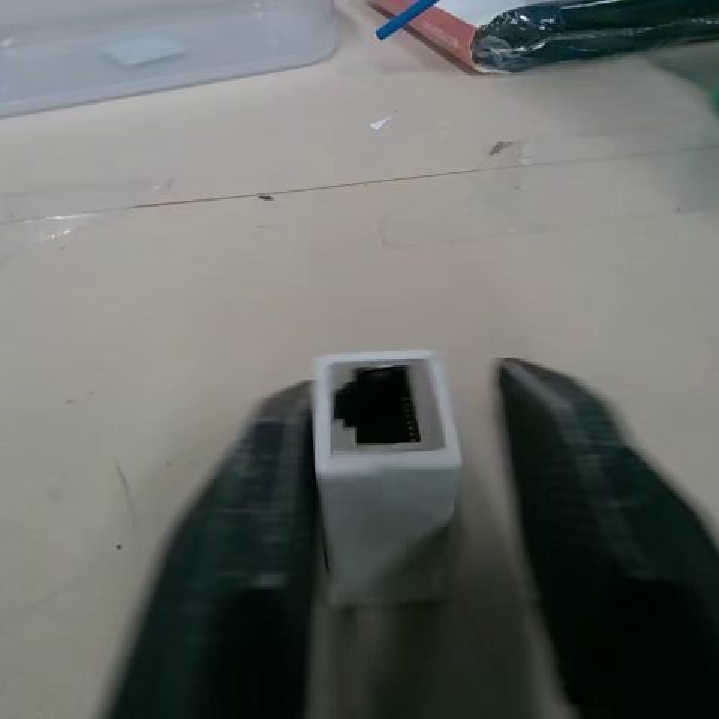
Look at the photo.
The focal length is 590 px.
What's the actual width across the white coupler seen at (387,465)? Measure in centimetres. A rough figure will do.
About 2 cm, judging by the image.
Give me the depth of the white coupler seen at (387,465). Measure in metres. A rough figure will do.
Maybe 0.08 m.
